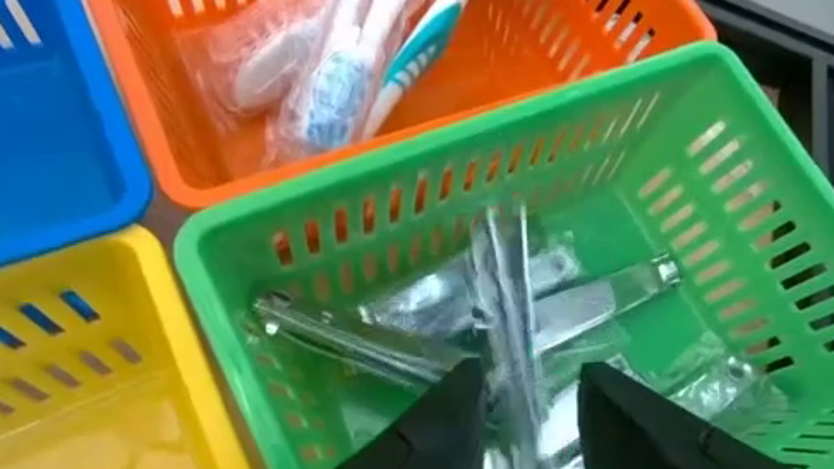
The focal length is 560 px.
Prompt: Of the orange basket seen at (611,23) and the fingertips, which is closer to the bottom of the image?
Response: the fingertips

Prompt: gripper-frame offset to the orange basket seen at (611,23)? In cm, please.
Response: 3.3cm to the right / 7.2cm up / 10.0cm forward

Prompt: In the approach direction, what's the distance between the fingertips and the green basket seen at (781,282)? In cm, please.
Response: 5.5cm

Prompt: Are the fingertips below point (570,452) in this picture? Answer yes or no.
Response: no

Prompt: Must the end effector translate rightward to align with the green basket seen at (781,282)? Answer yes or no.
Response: yes

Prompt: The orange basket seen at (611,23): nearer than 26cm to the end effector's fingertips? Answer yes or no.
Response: yes

